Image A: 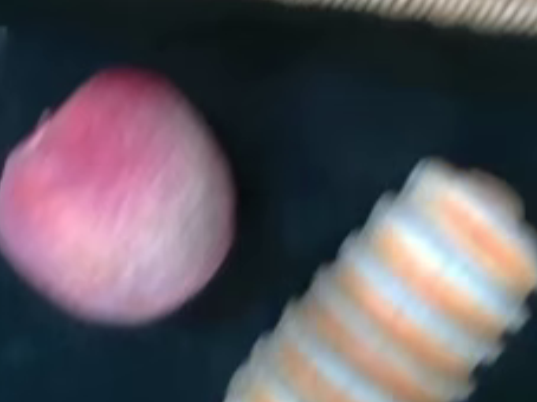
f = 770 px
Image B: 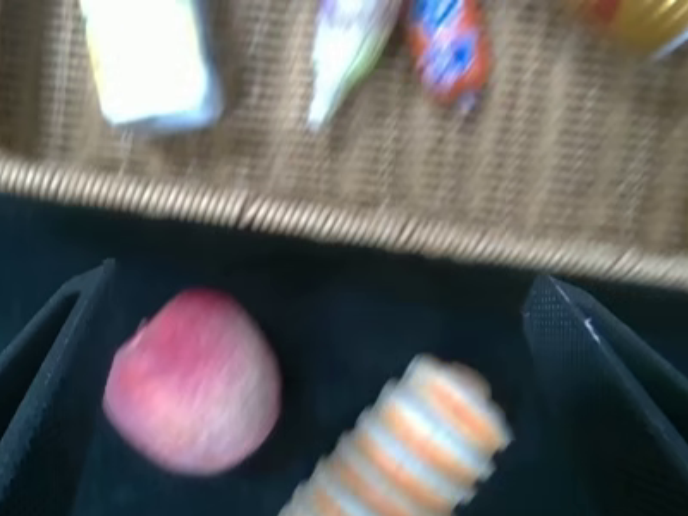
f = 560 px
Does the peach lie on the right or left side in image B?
left
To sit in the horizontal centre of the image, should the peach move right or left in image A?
right
